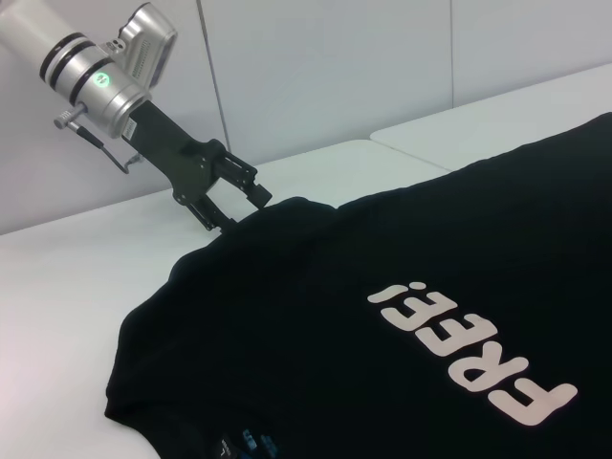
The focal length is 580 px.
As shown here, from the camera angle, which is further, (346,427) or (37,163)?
(37,163)

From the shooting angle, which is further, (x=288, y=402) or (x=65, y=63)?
(x=65, y=63)

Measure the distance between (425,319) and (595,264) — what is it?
157mm

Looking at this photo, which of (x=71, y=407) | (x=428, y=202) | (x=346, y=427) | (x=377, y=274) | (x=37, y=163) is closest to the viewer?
(x=346, y=427)

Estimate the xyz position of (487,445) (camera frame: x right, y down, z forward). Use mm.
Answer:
(97, 118, 322)

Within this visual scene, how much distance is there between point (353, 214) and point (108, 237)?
0.287m

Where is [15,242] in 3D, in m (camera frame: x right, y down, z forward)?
(-0.352, 0.013, 0.696)

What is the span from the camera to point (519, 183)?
64.3 centimetres

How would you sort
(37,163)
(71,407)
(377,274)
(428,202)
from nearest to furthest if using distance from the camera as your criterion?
(71,407)
(377,274)
(428,202)
(37,163)

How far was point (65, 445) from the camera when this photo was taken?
373 millimetres

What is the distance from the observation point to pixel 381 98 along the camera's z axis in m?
0.906

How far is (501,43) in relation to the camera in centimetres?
95.9

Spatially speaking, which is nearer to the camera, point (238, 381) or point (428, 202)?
point (238, 381)

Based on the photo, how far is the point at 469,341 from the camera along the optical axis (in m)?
0.406

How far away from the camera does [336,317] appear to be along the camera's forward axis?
45.4cm

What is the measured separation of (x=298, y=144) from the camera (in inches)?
34.32

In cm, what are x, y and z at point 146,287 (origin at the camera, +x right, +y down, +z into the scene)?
(-15.6, 5.3, 55.0)

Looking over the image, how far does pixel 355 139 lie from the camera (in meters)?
0.911

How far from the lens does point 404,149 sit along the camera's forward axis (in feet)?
2.642

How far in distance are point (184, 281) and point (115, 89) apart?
0.200 metres

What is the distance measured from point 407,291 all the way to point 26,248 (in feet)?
1.499

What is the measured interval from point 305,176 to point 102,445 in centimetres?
46.6

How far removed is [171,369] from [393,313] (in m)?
0.171
